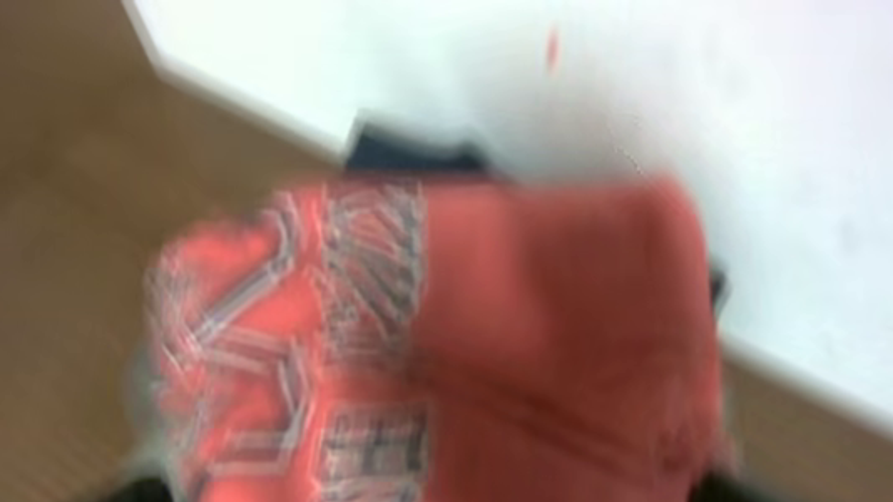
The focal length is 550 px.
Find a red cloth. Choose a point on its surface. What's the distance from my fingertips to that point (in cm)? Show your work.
Where the fingertips would meet: at (426, 494), depth ≈ 9.5 cm
Red cloth: at (437, 348), depth ≈ 22.6 cm
Forward = object depth - fingertip depth = 22.6 - 9.5 = 13.1 cm
Right of the fingertips ≈ 0.3 cm
Down from the fingertips ≈ -1.4 cm
Distance = sqrt(forward^2 + right^2 + down^2) = sqrt(13.1^2 + 0.3^2 + (-1.4)^2) = 13.2 cm
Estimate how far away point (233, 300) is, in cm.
22.0
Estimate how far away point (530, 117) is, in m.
0.327
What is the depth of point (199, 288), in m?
0.222
